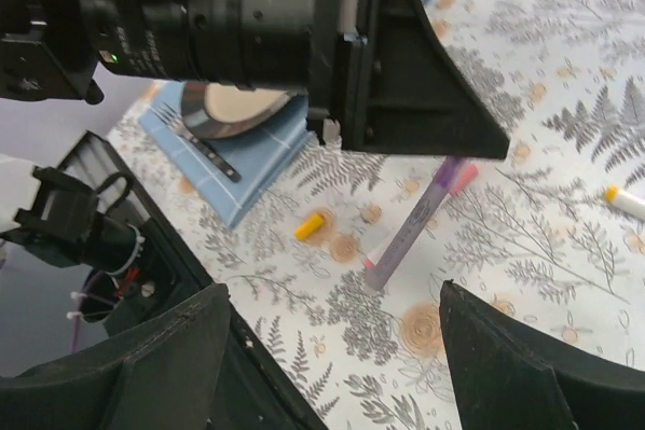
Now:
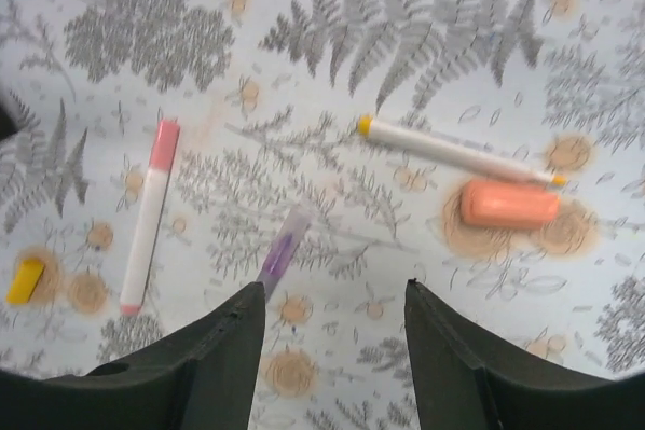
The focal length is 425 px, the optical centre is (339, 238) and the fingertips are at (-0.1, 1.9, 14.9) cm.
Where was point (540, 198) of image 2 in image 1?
out of view
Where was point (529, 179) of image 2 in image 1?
out of view
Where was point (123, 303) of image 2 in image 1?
[368, 263]
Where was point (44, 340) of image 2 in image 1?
[300, 268]
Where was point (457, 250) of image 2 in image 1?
out of view
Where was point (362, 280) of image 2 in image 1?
[566, 308]
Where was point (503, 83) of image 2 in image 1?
out of view
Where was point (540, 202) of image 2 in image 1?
out of view
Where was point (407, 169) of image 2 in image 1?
[638, 236]
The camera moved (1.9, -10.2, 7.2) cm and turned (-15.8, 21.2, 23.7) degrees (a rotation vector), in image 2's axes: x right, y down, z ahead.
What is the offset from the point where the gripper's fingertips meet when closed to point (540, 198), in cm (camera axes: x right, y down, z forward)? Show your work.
Match in image 1: out of view, so can't triangulate
Estimated depth ~ 20.8 cm
Right of the camera ~ 10.0 cm
Down from the camera ~ -2.0 cm
From the fingertips = (right, down, depth) - fingertips = (10.0, -2.0, 20.8) - (-0.1, 1.9, 14.9) = (10.1, -3.9, 5.9) cm
Between the fingers? no
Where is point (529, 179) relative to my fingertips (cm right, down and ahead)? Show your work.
Match in image 1: out of view, so can't triangulate
Estimated depth ~ 22.1 cm
Right of the camera = (x - centre x) * depth / focal length = (529 - 339) * 22.1 / 425 = 9.9 cm
Down from the camera = (y - centre y) * depth / focal length = (179 - 238) * 22.1 / 425 = -3.1 cm
From the fingertips = (right, down, depth) - fingertips = (9.9, -3.1, 22.1) - (-0.1, 1.9, 14.9) = (10.0, -5.0, 7.2) cm
Between the fingers? no
